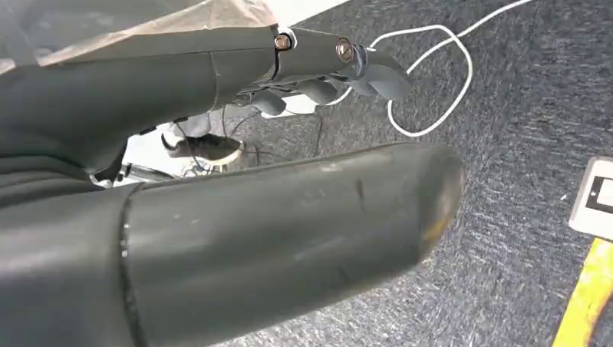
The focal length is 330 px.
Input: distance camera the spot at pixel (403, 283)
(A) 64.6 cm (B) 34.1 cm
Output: (A)
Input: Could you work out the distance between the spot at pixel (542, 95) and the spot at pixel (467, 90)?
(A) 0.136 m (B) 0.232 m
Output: (A)
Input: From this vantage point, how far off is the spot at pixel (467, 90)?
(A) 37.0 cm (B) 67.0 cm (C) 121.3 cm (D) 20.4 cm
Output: (B)
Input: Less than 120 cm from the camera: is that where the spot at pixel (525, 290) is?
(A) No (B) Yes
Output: (B)
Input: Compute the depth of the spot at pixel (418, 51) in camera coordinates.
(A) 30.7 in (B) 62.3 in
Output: (A)
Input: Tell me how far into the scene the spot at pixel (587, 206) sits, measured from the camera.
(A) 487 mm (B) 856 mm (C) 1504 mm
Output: (A)
